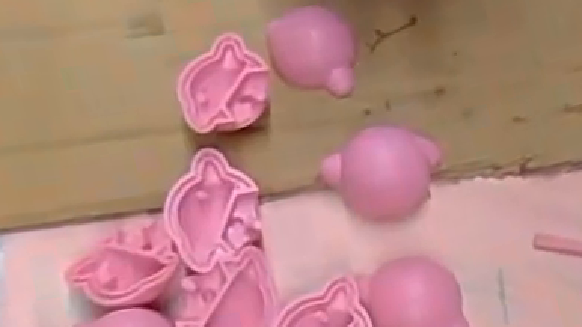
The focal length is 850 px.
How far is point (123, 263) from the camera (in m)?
0.245
